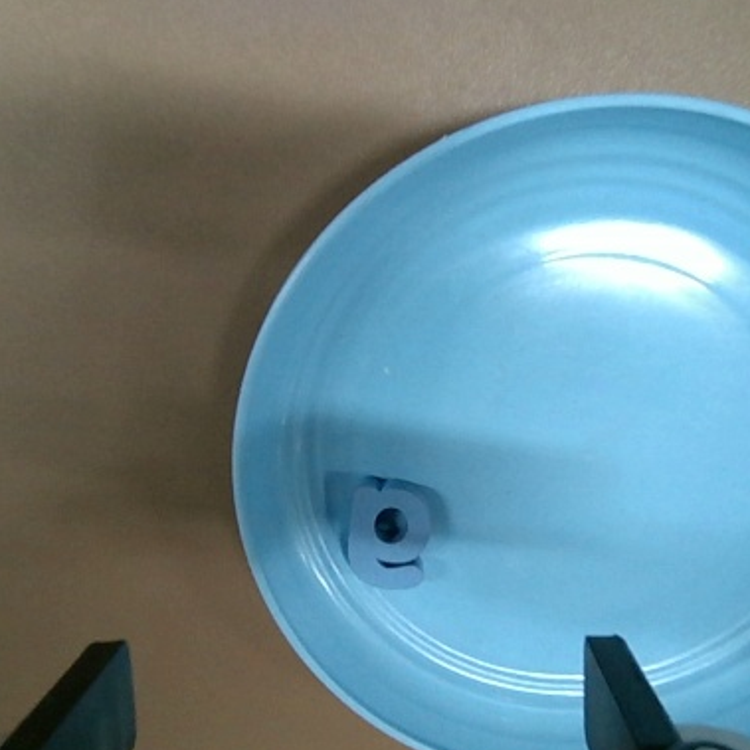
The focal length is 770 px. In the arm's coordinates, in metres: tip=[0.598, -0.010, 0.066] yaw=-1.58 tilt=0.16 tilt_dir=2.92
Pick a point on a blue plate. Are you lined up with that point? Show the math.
Blue plate: pixel (624, 367)
Going straight down, the gripper lands at: (377, 525)
Gap right in the image ≈ 0.069 m
Gap up in the image ≈ 0.045 m
Image right, in the arm's axes = (cos(yaw), sin(yaw)) = (cos(-1.58), sin(-1.58)) = (-0.009, -1.000)
Image up, in the arm's axes = (-sin(yaw), cos(yaw)) = (1.000, -0.009)
Move = gap right × image right + gap up × image up = 0.069 × (-0.009, -1.000) + 0.045 × (1.000, -0.009) = (0.044, -0.069) m
New position = tip + move = (0.598, -0.010) + (0.044, -0.069) = (0.642, -0.079) m
Distance to move = √(0.044² + (-0.069)²) = 0.082 m
Lined up (within 0.02 m)? 0.082 ≥ 0.02, so no
